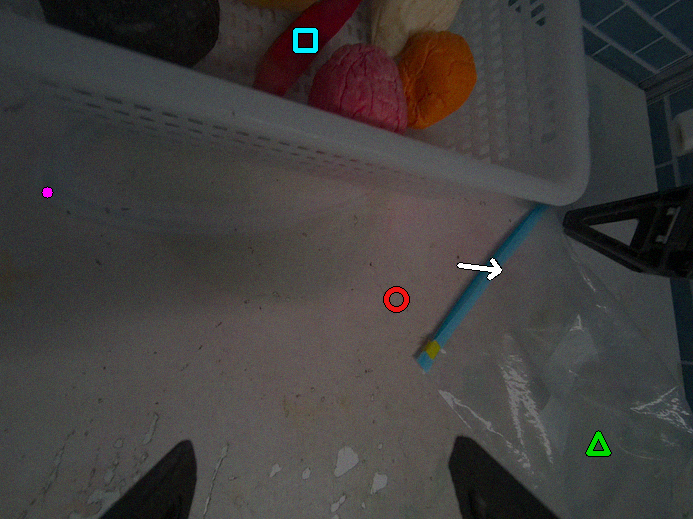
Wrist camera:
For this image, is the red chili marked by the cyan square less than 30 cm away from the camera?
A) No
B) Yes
B
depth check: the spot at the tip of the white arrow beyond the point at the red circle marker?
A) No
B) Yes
B
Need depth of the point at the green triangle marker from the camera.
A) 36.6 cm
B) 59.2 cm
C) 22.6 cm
A
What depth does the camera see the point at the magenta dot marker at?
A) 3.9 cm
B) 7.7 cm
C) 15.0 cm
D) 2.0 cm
C
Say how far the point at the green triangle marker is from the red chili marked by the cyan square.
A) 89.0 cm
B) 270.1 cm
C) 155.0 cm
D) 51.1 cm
D
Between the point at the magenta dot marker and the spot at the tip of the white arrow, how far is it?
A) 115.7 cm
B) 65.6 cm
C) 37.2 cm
C
